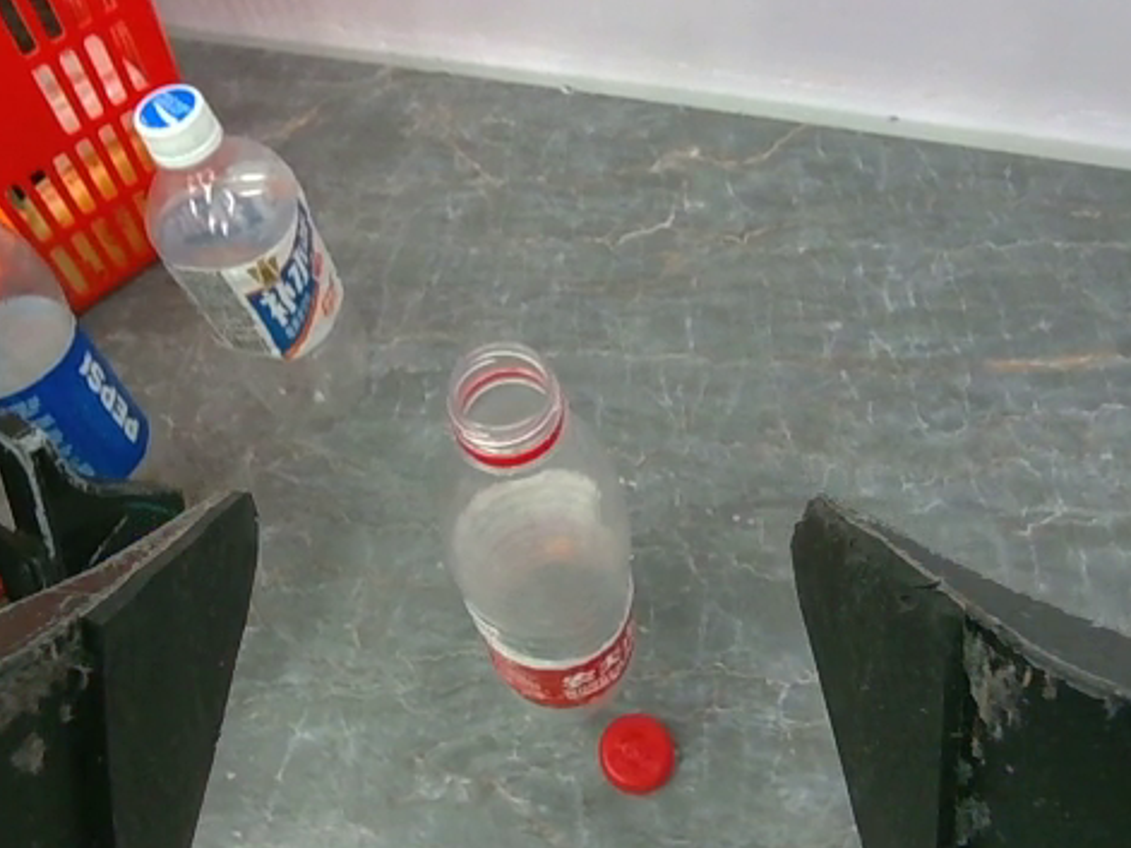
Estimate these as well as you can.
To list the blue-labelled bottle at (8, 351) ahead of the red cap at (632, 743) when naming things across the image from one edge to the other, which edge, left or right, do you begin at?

Left

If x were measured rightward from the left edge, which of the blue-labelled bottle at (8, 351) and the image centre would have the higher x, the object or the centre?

The centre

